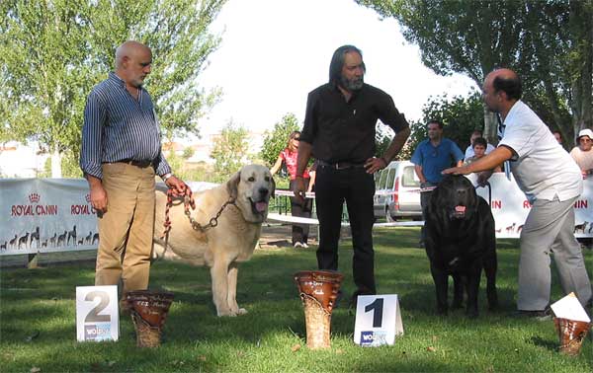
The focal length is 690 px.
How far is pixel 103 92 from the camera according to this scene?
4938 mm

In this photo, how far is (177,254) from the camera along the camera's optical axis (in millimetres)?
6066

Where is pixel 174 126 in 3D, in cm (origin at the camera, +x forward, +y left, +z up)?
(2841, 505, 248)

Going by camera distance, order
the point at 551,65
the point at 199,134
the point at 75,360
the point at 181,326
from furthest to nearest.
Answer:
the point at 199,134 → the point at 551,65 → the point at 181,326 → the point at 75,360

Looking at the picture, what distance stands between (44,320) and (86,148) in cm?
157

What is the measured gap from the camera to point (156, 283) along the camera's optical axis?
795 cm

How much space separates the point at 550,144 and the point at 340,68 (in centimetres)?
172

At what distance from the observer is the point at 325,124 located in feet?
18.7

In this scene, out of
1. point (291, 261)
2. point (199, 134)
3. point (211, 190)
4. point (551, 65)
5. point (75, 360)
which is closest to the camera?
point (75, 360)

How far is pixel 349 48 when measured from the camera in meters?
5.52

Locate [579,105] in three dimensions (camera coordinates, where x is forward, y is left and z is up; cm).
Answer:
(2534, -1046, 301)

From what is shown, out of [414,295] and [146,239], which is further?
[414,295]

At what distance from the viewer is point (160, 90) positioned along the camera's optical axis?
1056 inches

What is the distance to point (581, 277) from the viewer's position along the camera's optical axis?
17.2ft

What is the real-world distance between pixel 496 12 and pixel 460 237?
22.3 metres

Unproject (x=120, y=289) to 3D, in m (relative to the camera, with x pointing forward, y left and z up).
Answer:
(5.66, 1.46, -0.85)

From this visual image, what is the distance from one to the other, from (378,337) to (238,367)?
955 millimetres

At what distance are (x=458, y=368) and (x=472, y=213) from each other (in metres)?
1.68

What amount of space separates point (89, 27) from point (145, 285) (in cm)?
2198

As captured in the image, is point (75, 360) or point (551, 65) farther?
point (551, 65)

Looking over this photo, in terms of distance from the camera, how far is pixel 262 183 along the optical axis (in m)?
5.94

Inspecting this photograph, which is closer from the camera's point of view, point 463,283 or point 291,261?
point 463,283

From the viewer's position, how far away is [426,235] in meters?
5.57
